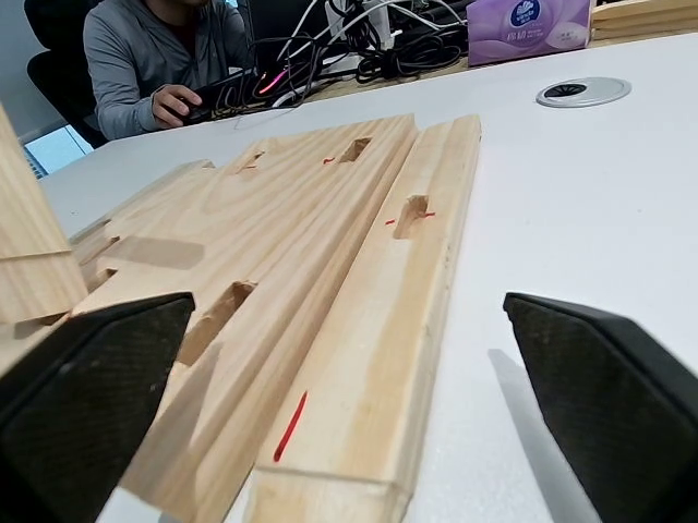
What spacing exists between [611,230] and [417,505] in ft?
0.427

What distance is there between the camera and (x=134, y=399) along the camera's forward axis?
2.78 inches

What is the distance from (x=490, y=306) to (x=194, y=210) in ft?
0.552

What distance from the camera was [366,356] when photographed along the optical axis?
0.332 ft

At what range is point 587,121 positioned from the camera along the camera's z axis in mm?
209

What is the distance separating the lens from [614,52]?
28.5 centimetres

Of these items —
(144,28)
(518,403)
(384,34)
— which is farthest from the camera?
(144,28)

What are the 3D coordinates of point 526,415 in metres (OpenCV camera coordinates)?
(0.051, 0.039, 0.094)

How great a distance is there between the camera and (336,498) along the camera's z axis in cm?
7.5

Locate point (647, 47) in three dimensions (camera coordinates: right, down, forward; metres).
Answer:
(0.257, -0.201, 0.277)

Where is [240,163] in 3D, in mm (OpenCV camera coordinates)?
(-82, -88, 250)

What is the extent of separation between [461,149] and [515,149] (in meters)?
0.045

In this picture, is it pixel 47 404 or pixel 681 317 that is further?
pixel 681 317

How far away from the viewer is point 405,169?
7.45 inches

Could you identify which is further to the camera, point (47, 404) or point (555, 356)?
point (555, 356)

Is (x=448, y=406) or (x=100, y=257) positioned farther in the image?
(x=100, y=257)

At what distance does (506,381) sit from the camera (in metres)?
0.103

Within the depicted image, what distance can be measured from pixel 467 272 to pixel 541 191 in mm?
69

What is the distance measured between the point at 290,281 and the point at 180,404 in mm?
55

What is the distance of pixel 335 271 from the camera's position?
0.137 m

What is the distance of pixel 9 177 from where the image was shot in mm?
154

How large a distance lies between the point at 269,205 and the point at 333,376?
0.111 metres

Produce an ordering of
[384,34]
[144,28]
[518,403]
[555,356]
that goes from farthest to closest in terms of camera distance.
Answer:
[144,28], [384,34], [518,403], [555,356]
